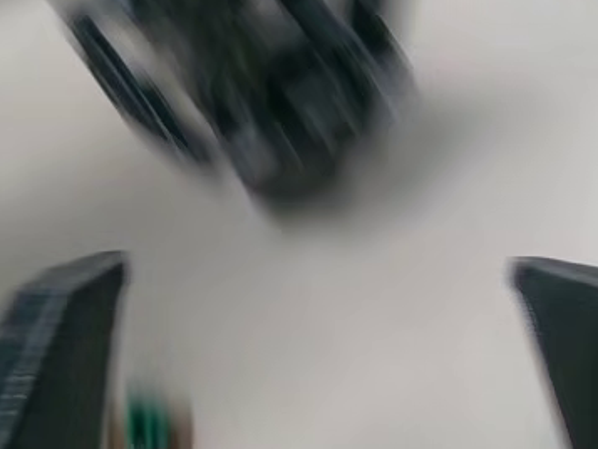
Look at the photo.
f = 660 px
From the camera, how far is the spot at pixel 36,421, in cm? Format: JSON
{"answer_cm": 6.5}
How far is the spot at pixel 183,134 to the spot at pixel 583,414, in cm? Format: JSON
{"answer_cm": 15.1}
Distance from camera: which is greater, the spot at pixel 583,414 or the spot at pixel 268,245? Format: JSON
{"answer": "spot at pixel 268,245"}
Find which of the spot at pixel 215,72 and the spot at pixel 49,312 lies farther from the camera. Format: JSON
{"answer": "spot at pixel 215,72"}
Of the spot at pixel 340,171 and the spot at pixel 183,134, which sits deeper in the scene? Format: JSON
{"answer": "spot at pixel 340,171"}
Measure the straight-line distance from the spot at pixel 36,421 to the spot at pixel 340,171. Answer in cm. Format: JSON
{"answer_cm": 19.7}
